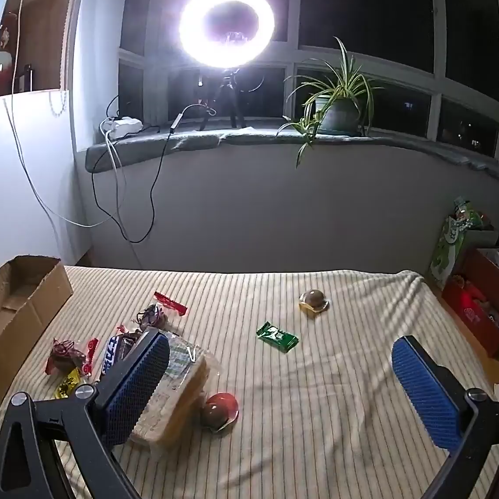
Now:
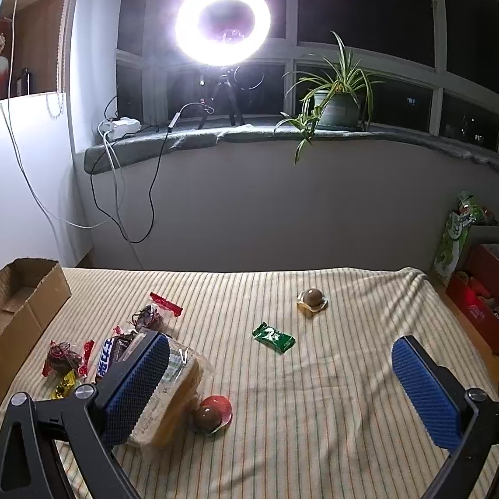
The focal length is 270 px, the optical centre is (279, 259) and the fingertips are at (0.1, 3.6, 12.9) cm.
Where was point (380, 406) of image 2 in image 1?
[382, 403]
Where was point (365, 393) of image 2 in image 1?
[367, 391]
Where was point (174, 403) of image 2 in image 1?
[182, 400]
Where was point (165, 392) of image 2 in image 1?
[174, 390]
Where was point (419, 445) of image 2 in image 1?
[420, 441]
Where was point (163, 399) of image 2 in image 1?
[172, 396]
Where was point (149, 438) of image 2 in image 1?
[158, 435]
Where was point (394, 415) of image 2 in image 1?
[395, 412]
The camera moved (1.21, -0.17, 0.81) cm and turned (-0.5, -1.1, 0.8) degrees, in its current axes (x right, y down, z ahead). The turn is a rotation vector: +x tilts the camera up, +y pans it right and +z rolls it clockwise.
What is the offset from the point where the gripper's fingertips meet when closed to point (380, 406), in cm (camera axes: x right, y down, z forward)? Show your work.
In image 1: (382, 403)
Lens distortion: too large to triangulate
Depth ≈ 22.9 cm
Right of the camera ≈ 10.3 cm
Down from the camera ≈ 14.8 cm
Offset = (right, down, depth) − fingertips = (10.3, 14.8, 22.9) − (0.1, 3.6, 12.9) = (10.2, 11.2, 10.0) cm
Would closing now pinch that exact spot? no
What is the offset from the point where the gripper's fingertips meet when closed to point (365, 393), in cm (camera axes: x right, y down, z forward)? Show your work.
In image 1: (367, 391)
Lens distortion: too large to triangulate
Depth ≈ 24.2 cm
Right of the camera ≈ 8.9 cm
Down from the camera ≈ 13.7 cm
Offset = (right, down, depth) − fingertips = (8.9, 13.7, 24.2) − (0.1, 3.6, 12.9) = (8.8, 10.1, 11.3) cm
Would closing now pinch that exact spot? no
